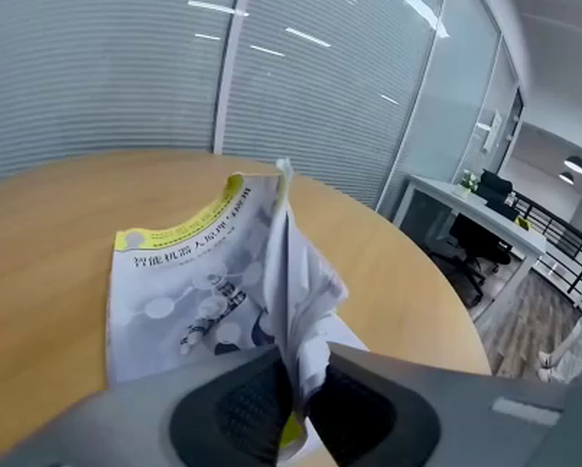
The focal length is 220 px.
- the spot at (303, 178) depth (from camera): 66.4cm.
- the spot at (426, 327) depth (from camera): 21.7cm.
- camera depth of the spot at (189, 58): 57.3cm.
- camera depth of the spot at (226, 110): 72.2cm.
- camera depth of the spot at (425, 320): 22.7cm.
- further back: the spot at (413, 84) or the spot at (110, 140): The spot at (413, 84).
